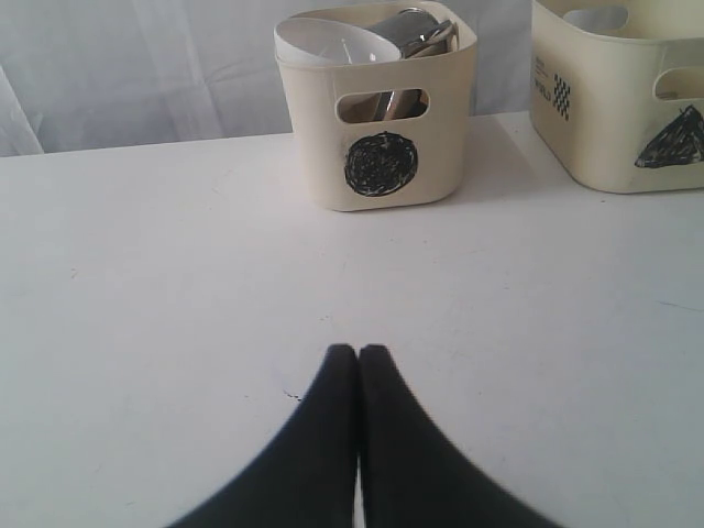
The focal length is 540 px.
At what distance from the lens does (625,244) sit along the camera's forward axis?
0.486m

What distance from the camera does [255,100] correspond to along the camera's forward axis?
2.728 ft

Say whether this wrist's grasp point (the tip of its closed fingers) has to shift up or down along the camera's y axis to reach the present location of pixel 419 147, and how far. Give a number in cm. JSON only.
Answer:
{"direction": "up", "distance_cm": 12.2}

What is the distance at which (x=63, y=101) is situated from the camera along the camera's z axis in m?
0.848

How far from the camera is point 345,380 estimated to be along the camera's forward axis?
0.330ft

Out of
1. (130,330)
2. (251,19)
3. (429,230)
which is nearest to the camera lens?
(130,330)

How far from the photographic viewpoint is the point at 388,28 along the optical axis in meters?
0.587

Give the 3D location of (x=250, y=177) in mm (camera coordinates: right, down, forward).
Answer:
(-122, -76, 661)

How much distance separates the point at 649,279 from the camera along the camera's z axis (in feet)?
1.457

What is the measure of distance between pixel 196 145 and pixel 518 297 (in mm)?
510

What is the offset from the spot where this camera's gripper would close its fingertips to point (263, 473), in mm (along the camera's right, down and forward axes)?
(-13, -1, -48)

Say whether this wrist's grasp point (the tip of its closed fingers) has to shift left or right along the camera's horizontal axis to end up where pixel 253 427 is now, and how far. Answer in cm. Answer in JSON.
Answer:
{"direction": "left", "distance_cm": 6.3}

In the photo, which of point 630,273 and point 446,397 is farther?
point 630,273

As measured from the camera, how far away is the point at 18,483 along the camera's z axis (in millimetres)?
322

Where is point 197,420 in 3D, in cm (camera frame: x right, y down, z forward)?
(-9.8, 11.7, 35.1)

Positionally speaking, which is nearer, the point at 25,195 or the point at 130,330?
the point at 130,330

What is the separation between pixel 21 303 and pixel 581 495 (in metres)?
0.461

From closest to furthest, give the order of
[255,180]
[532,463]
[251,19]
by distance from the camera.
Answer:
[532,463]
[255,180]
[251,19]

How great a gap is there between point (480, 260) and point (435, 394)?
164mm

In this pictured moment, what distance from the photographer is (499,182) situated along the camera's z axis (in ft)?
1.982

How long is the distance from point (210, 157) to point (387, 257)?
340 mm

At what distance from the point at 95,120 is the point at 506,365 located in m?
0.759

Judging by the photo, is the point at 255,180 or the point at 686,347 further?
the point at 255,180

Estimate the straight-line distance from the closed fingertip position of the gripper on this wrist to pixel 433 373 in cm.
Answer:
26.5

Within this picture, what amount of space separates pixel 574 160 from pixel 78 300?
1.661 feet

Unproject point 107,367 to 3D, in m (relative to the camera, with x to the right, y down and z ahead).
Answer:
(-0.179, 0.095, 0.403)

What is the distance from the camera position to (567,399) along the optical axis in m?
0.344
